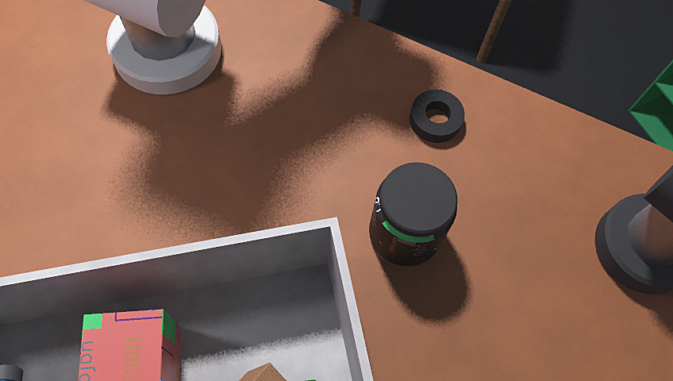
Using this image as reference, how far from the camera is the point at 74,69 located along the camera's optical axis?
0.793 m

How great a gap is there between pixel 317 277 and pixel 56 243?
0.297 m

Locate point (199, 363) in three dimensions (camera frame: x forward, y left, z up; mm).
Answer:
(646, 143, -181)

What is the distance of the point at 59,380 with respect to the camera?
0.635 meters

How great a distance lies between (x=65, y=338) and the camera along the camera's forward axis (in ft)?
2.139

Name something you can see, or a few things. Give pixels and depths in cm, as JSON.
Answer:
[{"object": "jar", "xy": [413, 213], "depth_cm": 61.2}]

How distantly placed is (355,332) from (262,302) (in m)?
0.160

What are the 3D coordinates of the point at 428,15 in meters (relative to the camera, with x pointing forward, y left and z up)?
(1.823, -0.270, 0.516)

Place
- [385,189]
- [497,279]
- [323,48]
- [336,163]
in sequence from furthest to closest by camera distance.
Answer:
[323,48]
[336,163]
[497,279]
[385,189]

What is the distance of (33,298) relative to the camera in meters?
0.603

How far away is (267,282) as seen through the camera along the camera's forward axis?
2.245 ft

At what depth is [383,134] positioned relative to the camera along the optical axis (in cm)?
77.0

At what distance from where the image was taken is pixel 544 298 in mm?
691

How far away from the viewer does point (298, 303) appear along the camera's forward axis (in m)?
0.676

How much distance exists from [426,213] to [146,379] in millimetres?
304

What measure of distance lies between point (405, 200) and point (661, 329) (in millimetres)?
329

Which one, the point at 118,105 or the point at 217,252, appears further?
the point at 118,105

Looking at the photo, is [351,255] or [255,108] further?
[255,108]
